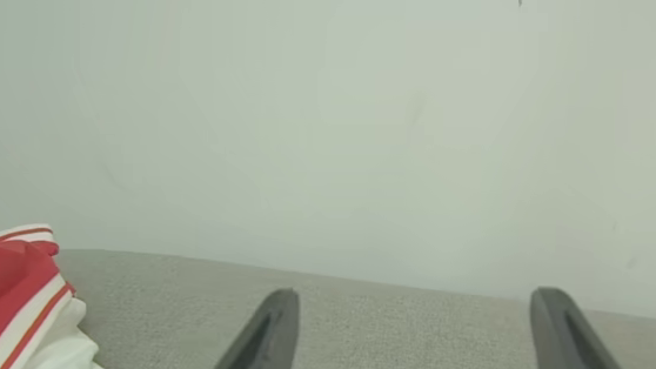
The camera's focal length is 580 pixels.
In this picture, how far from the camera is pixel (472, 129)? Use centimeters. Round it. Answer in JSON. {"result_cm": 60}
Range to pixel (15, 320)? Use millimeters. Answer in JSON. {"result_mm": 303}
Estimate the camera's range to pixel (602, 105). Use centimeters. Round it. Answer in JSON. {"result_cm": 57}
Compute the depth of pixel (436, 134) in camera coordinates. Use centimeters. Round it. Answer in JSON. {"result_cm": 61}
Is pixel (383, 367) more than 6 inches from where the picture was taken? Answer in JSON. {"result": true}
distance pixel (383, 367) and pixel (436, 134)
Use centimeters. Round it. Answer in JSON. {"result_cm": 32}
